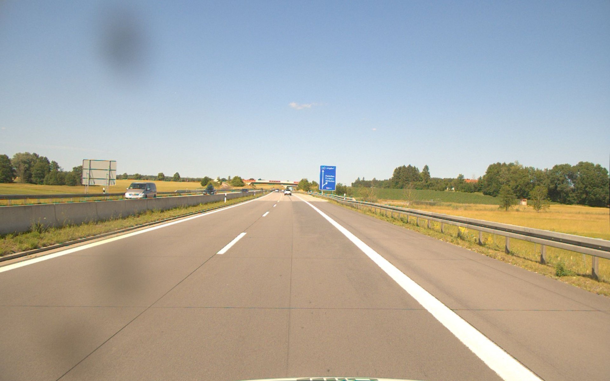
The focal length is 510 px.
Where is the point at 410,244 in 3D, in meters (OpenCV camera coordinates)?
(2.86, 1.57, 14.61)

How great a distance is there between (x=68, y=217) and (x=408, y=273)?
41.7 feet

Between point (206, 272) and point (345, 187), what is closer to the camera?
point (206, 272)

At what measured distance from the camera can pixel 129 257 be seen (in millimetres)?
11417

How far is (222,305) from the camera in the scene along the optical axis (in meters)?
6.83

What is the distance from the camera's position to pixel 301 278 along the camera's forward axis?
891 centimetres

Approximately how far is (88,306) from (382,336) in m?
3.83

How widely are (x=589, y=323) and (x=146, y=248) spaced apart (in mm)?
10448

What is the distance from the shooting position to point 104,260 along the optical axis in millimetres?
10944

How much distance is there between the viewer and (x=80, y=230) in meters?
16.7

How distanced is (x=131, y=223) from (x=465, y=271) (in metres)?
14.9

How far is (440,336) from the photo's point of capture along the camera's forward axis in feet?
20.5

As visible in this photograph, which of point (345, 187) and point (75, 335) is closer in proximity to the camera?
point (75, 335)

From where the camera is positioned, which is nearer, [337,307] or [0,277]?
[337,307]

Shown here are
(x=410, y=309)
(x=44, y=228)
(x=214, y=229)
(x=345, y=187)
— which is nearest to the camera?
(x=410, y=309)

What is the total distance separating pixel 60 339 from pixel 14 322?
1120mm

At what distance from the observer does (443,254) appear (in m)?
12.6

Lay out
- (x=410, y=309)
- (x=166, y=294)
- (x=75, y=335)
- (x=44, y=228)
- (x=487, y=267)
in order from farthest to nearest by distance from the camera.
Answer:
(x=44, y=228), (x=487, y=267), (x=166, y=294), (x=410, y=309), (x=75, y=335)

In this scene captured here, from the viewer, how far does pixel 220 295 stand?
24.5 ft

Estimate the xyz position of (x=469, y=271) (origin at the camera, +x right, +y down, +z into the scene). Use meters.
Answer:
(3.08, 1.55, 9.92)

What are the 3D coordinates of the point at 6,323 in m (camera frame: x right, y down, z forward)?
(-3.42, 1.46, 5.78)

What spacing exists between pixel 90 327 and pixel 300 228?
14.7 metres

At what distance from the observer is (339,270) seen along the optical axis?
9832 mm
